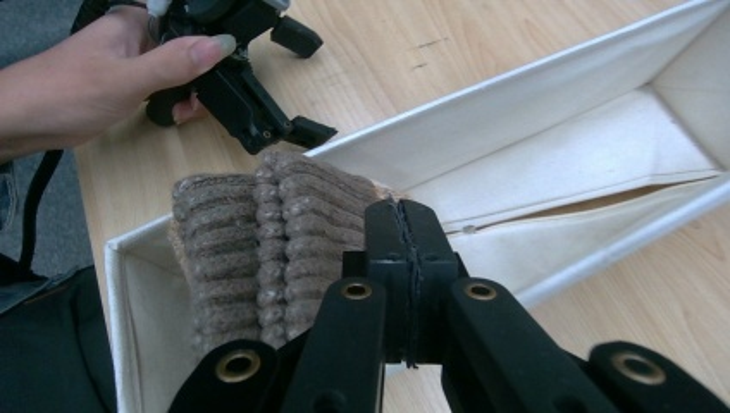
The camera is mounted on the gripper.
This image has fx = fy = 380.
Prompt: Are the camera and the bin at 517,121 separated by more than 40 centimetres?
Response: No

Prompt: How far is the bin at 517,121 to the surface at 186,40 (centimetres)? Use a full sentence.
Response: Taking depth into account, the bin at 517,121 and the surface at 186,40 are 21.4 centimetres apart.

Prompt: Depth to the surface at 138,339, please. (Unit: centimetres) Use a full sentence.
Response: In this image, the depth of the surface at 138,339 is roughly 16.3 centimetres.

Prompt: How far does the surface at 515,135 lie from the point of view of this shot (centimetres)? Use a full sentence.
Response: Measured from the camera, the surface at 515,135 is 27.5 centimetres away.

Prompt: How far from the camera would you say the surface at 54,253 is (centimetres)? Use a full sentence.
Response: The z-distance from the camera to the surface at 54,253 is 92.4 centimetres.

Prompt: What distance separates the surface at 584,49 from the camera (centimetres)? Use a full sentence.
Response: The scene depth at the surface at 584,49 is 21.1 centimetres.

Prompt: What depth does the camera see the surface at 186,40 at (centimetres)? Use a full sentence.
Response: From where the picture was taken, the surface at 186,40 is about 21.0 centimetres away.

